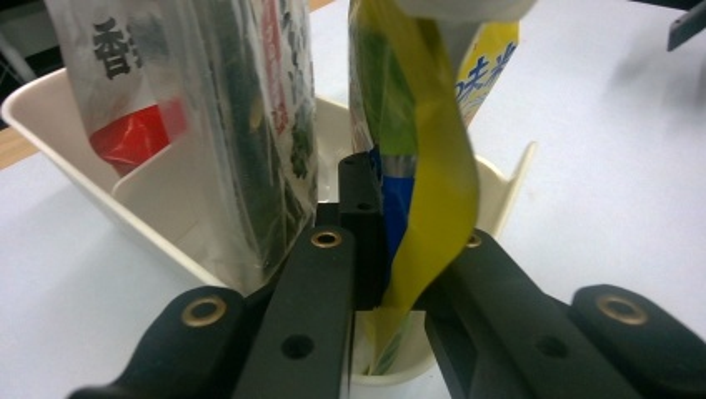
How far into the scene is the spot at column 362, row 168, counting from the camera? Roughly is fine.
about 4 inches
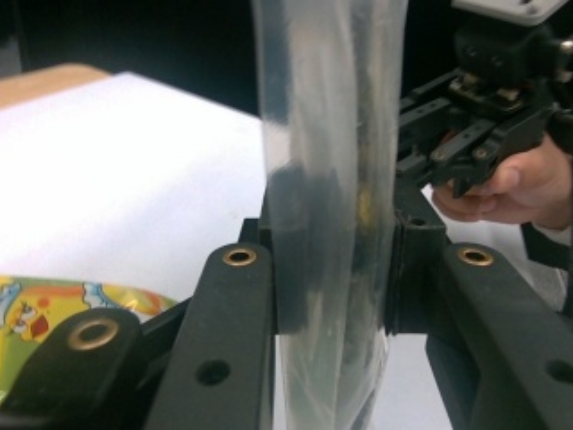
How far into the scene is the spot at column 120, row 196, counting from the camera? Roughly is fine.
about 12 inches
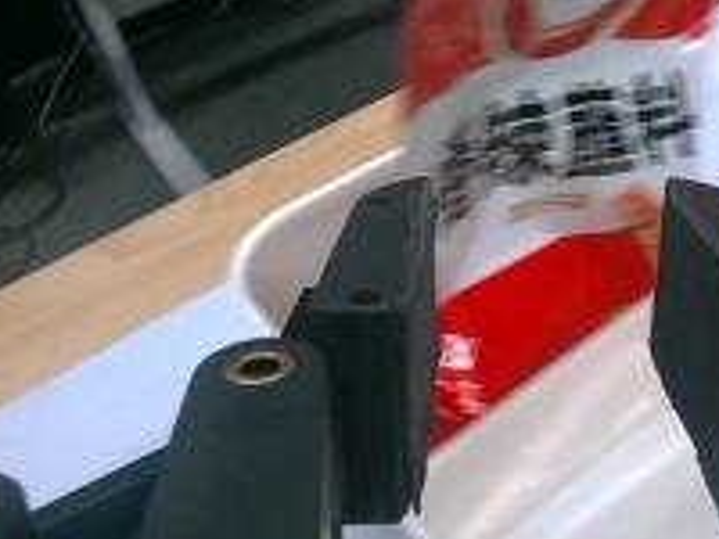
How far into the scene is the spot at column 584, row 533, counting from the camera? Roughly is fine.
about 9 inches
